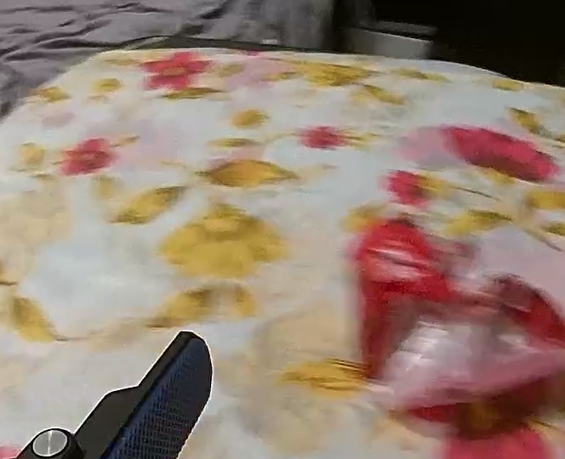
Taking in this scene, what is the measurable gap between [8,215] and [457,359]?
26.6cm

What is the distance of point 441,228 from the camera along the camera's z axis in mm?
280

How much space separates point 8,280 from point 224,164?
0.499 feet

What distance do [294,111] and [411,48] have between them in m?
1.098

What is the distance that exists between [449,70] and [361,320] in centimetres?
32.6

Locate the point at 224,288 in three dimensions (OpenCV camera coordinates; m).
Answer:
(-0.029, 0.028, 0.249)

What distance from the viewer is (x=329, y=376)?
0.210 meters

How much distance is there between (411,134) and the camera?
14.01 inches

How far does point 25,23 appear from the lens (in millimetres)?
908

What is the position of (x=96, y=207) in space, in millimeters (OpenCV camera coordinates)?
(-112, -11, 295)

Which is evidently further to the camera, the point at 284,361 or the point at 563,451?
the point at 284,361

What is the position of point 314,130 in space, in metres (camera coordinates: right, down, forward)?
(0.021, -0.069, 0.358)

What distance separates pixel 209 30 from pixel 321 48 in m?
0.361

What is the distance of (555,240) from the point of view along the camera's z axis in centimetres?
26.9

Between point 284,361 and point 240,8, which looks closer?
point 284,361

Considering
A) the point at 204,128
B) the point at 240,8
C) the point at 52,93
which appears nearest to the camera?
the point at 204,128

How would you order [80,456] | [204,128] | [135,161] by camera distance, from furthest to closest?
1. [204,128]
2. [135,161]
3. [80,456]

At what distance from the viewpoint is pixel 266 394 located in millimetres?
204

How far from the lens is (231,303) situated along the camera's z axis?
0.791 feet

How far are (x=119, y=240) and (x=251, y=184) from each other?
0.086 metres

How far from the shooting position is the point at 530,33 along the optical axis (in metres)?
1.223

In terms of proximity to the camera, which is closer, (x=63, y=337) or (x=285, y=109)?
(x=63, y=337)

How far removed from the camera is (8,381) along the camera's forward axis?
0.674 ft
